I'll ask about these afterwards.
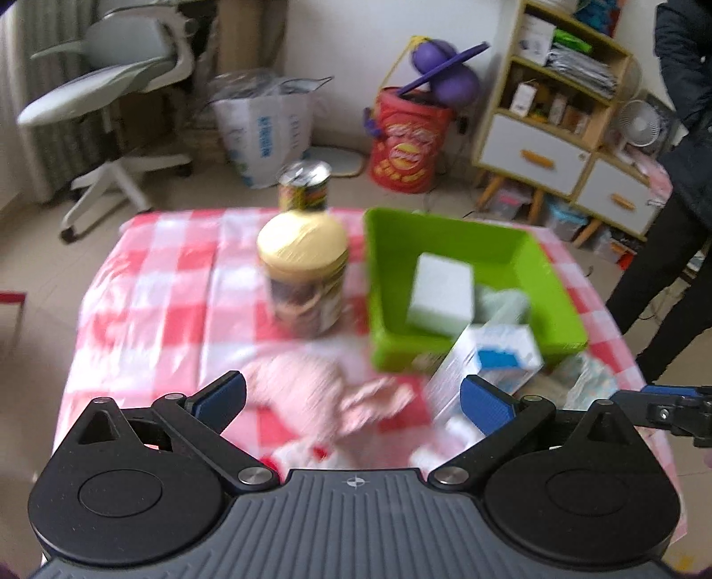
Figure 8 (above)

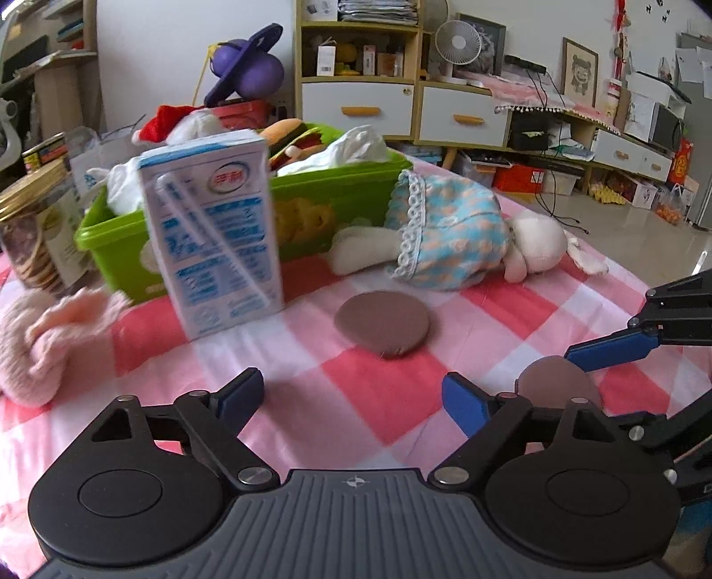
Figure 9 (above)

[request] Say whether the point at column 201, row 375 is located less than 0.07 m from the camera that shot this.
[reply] no
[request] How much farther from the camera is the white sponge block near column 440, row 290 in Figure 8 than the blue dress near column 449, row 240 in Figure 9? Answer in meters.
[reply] 0.176 m
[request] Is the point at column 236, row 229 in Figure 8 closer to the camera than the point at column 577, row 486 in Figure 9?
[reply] no
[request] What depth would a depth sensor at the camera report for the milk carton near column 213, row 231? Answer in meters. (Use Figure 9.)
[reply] 0.149 m
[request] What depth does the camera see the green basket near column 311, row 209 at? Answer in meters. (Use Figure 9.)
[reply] 0.224 m
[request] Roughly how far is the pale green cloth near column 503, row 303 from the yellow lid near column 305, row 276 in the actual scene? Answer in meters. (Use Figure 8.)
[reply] 0.231 m
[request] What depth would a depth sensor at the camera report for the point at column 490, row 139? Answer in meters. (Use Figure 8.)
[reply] 0.904 m
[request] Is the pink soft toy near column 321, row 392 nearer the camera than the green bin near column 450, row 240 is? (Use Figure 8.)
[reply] yes
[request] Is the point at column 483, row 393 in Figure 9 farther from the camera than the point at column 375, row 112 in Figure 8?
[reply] no
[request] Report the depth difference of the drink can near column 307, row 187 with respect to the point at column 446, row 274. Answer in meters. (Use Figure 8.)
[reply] -0.068 m
